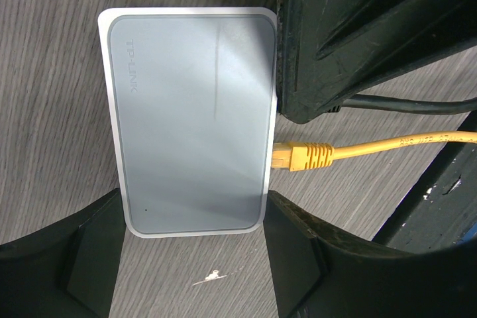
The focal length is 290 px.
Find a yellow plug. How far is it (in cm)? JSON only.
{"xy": [297, 156], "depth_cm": 13.8}
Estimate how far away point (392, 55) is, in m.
0.096
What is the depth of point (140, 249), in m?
0.175
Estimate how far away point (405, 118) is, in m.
0.166
